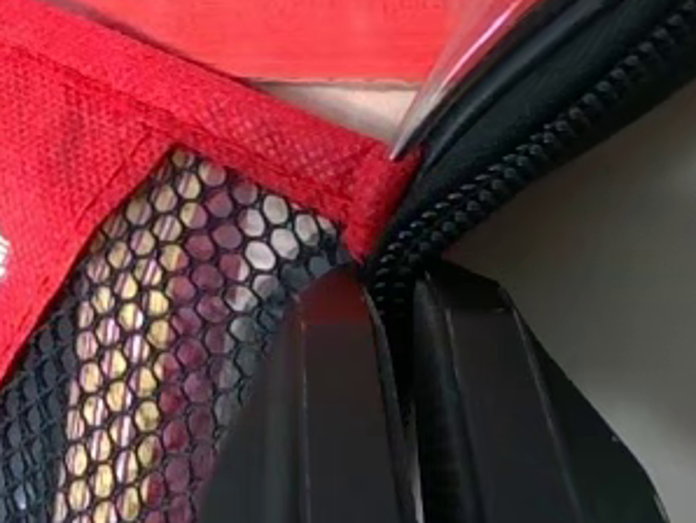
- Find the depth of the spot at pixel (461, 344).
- 75 millimeters
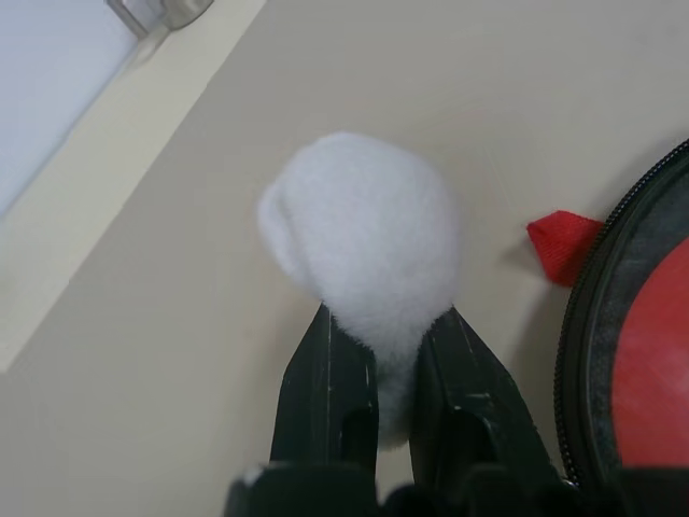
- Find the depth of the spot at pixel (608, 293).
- 129 millimeters
